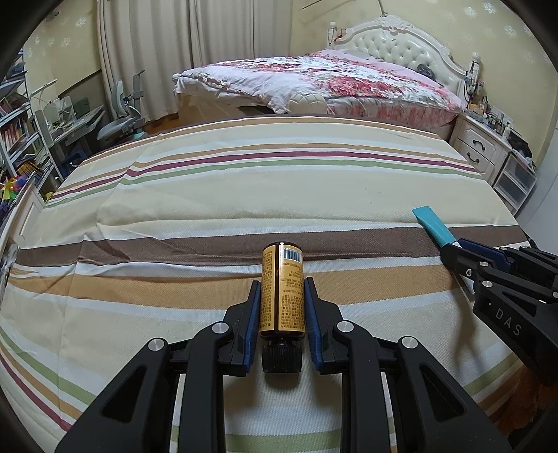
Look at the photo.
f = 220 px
The striped cloth at 244,181 closer than 90 mm to the lens?
Answer:
No.
how far is the striped cloth at 244,181 from the tube at 433,224 in real life
Use millimetres.
Answer:
177
Can you see whether the tube at 433,224 or the small brown bottle at 281,289 is farther from the camera?
Answer:
tube
